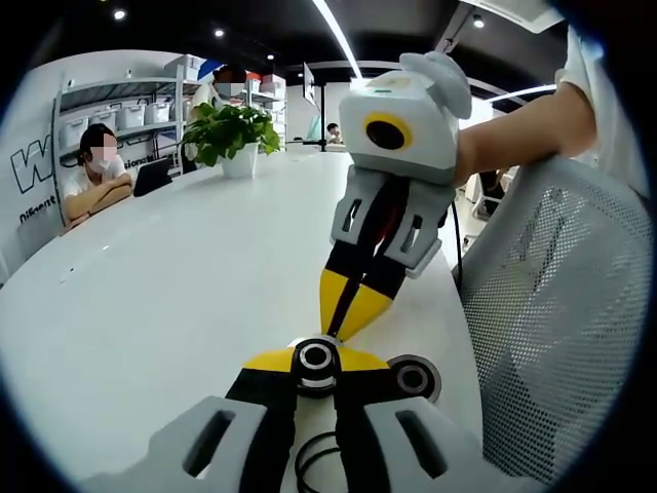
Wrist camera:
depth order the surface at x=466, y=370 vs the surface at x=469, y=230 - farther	The surface at x=469, y=230.
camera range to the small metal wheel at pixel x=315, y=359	12.2 centimetres.
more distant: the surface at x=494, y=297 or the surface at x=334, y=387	The surface at x=494, y=297.
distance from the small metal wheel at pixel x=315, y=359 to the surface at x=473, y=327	16.1 centimetres.
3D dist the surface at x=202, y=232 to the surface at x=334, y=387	30.9 centimetres.
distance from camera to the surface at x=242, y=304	18.5 centimetres.
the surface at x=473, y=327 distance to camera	16.7 centimetres.
